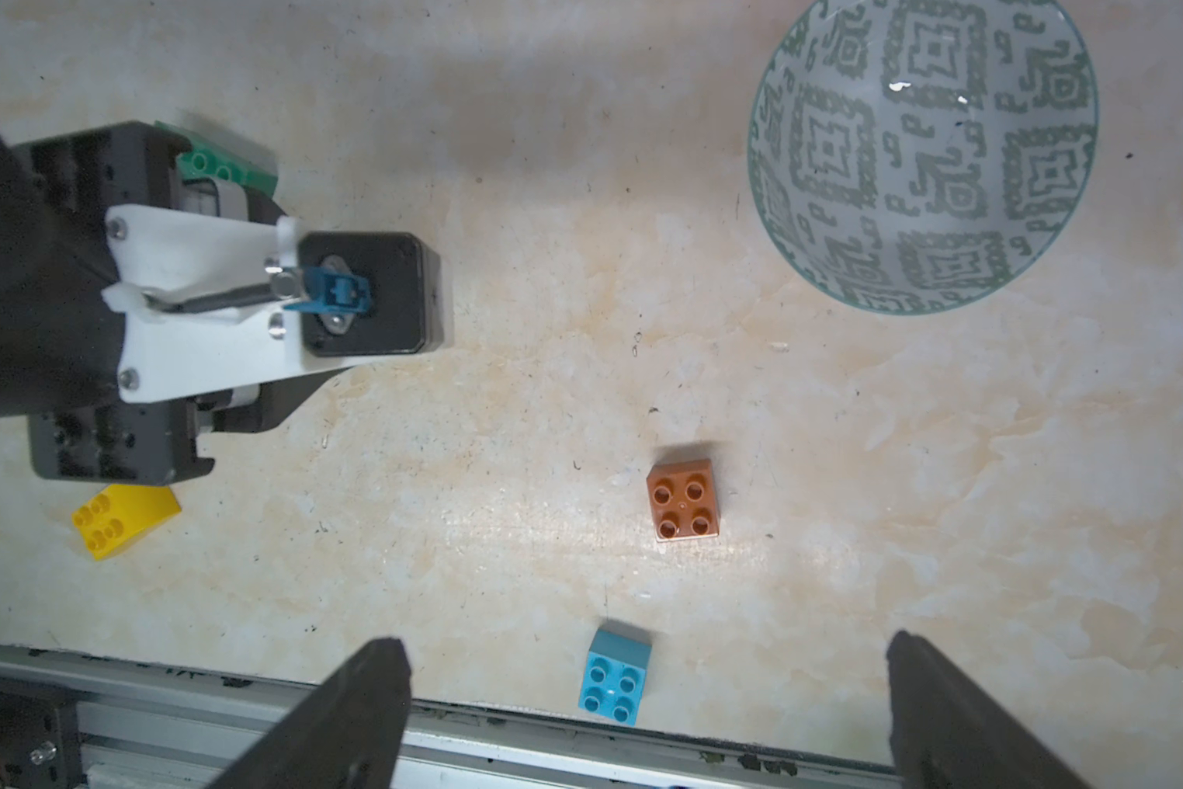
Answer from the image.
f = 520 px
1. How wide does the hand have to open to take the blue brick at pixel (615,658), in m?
Somewhere near 0.031 m.
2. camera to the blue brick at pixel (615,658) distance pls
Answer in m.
I'd estimate 0.270 m.
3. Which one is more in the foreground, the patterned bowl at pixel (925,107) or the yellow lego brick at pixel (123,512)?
The nearer one is the patterned bowl.
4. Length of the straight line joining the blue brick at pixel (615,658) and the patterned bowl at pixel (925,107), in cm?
That's roughly 27.9 cm.
